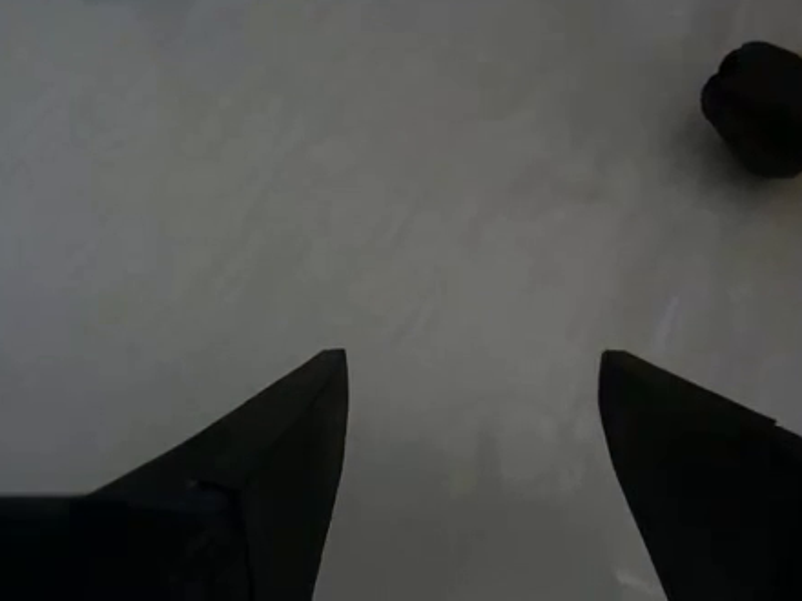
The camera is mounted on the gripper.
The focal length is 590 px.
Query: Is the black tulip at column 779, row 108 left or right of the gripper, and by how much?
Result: right by 9.9cm
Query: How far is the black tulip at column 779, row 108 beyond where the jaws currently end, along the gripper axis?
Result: approx. 9.1cm
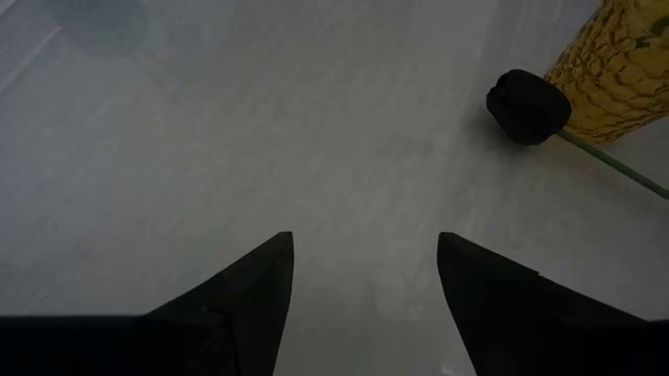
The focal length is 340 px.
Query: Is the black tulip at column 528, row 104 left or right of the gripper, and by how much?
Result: right by 9.4cm
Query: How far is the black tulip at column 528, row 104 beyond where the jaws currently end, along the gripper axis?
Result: approx. 9.3cm
